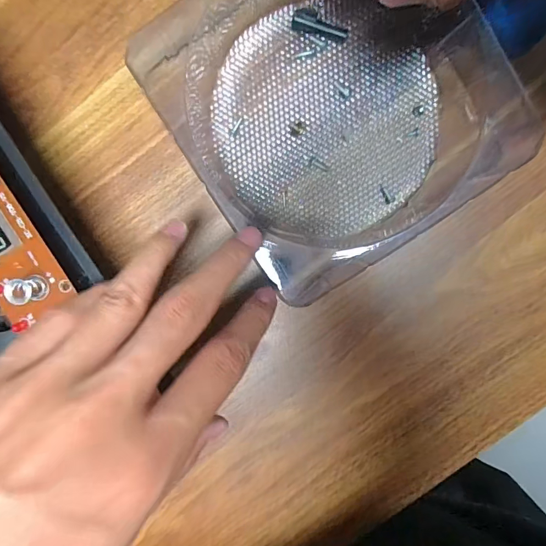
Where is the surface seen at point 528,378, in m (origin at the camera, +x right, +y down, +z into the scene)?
(0.171, 0.070, 0.260)

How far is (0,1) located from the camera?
0.240 meters

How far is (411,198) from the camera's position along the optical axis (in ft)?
0.808

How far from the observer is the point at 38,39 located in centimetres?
24.1

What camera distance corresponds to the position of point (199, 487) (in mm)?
273

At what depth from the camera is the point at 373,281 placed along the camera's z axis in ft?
0.835

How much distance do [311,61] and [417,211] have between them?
0.112 metres

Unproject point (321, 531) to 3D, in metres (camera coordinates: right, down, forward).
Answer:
(0.035, 0.185, 0.279)

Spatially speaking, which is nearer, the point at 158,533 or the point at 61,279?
the point at 61,279

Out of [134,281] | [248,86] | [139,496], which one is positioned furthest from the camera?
[248,86]

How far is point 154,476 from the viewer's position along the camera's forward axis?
0.129m

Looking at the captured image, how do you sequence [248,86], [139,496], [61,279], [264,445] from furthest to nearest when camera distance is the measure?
[264,445]
[248,86]
[61,279]
[139,496]

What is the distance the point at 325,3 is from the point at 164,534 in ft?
1.193

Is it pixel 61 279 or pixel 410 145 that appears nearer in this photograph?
pixel 61 279

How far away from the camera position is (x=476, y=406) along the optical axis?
26.4 centimetres

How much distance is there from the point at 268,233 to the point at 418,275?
101mm

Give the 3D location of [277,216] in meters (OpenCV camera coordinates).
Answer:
(0.003, -0.035, 0.249)

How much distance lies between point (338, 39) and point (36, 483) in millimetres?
257

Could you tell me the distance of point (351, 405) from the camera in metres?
0.265

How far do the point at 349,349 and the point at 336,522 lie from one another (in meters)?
0.128

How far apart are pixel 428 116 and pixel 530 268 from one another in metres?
0.117

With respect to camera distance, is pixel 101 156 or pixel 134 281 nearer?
pixel 134 281

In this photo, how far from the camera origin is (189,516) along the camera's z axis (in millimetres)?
276
